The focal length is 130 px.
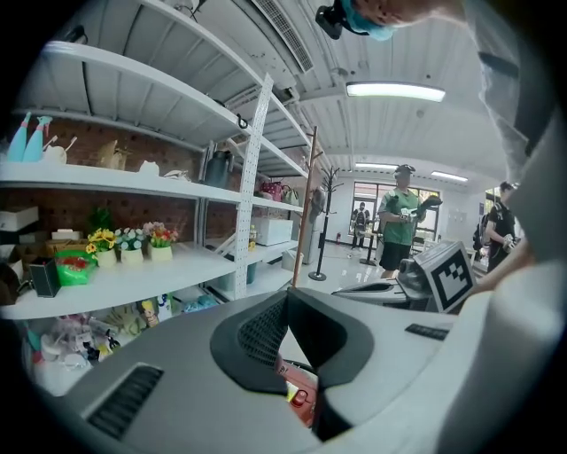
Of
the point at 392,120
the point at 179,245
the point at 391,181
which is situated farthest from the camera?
the point at 391,181

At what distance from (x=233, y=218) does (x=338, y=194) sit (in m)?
4.50

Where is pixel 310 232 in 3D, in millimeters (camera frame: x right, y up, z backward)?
(406, -107, -2417)

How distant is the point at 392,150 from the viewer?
8.538 ft

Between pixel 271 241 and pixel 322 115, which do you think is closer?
pixel 271 241

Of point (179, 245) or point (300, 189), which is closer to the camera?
point (179, 245)

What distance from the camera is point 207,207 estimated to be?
1186mm

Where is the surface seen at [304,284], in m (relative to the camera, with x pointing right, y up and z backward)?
(0.225, -0.809, -1.789)

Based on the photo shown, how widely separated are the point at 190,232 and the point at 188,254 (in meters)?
0.42

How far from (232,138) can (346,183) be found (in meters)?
4.69

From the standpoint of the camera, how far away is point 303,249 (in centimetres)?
249.2

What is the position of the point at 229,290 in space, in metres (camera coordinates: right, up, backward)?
(-0.538, -0.577, -1.086)

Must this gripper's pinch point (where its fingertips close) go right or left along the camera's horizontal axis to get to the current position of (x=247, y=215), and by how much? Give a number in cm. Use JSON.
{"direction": "left", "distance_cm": 26.6}

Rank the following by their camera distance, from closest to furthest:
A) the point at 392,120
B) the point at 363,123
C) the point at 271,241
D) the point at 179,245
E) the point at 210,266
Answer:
the point at 210,266 < the point at 179,245 < the point at 271,241 < the point at 392,120 < the point at 363,123

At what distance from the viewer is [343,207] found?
4.97m

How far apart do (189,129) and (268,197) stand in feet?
2.54

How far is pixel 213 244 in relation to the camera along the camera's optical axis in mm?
1124

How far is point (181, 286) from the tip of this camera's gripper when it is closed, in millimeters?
664

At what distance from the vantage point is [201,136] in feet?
2.41

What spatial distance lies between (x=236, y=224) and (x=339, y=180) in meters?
5.10

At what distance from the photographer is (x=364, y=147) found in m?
2.89

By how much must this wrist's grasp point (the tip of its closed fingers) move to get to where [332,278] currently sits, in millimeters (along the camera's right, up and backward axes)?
(724, -807, -1957)

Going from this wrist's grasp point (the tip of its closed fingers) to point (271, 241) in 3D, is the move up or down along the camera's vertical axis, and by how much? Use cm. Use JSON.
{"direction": "down", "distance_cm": 8.8}

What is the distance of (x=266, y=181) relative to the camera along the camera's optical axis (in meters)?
1.86

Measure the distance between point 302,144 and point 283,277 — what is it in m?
1.71

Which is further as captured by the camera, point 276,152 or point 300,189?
point 300,189

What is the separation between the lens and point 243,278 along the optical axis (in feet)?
2.81
